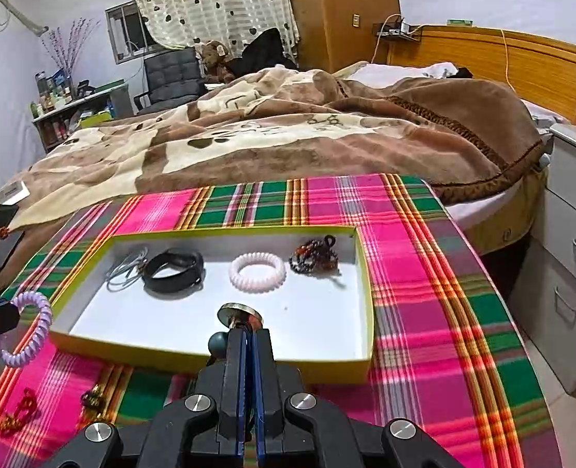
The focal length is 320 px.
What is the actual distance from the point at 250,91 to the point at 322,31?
2.956ft

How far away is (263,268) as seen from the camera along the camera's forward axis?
31.3cm

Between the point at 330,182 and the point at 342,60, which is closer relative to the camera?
the point at 330,182

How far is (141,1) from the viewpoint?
1907 mm

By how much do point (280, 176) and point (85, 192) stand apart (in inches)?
19.91

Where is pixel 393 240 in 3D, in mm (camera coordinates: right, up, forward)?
(116, -6, 337)

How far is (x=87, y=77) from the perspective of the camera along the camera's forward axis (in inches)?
83.71

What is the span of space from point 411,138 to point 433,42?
1.08 m

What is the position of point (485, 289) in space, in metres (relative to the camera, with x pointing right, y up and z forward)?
(0.192, -0.048, 0.261)

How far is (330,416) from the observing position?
70mm

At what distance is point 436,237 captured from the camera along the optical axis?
0.34 meters

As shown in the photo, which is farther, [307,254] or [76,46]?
[76,46]

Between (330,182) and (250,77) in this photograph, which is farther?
(250,77)

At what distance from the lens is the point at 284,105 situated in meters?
1.11

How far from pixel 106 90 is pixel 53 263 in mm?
2218

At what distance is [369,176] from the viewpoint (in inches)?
18.73

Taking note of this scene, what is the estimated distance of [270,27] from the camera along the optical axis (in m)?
2.28
